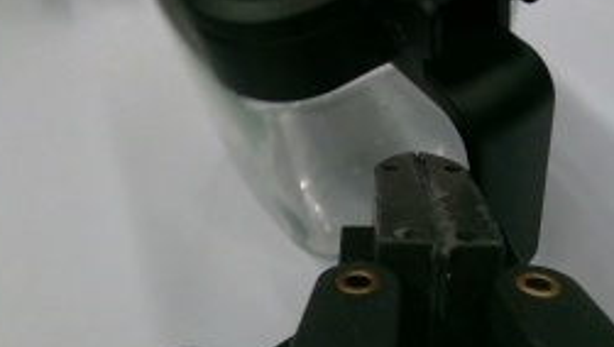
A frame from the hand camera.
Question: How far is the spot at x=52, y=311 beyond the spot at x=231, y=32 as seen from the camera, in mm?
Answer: 71 millimetres

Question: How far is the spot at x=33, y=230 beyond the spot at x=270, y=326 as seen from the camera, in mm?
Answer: 35 millimetres

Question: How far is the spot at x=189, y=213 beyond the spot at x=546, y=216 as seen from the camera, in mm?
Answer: 24 millimetres

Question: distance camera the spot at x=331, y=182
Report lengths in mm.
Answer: 168 millimetres

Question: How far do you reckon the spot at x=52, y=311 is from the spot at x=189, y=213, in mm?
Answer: 46 millimetres

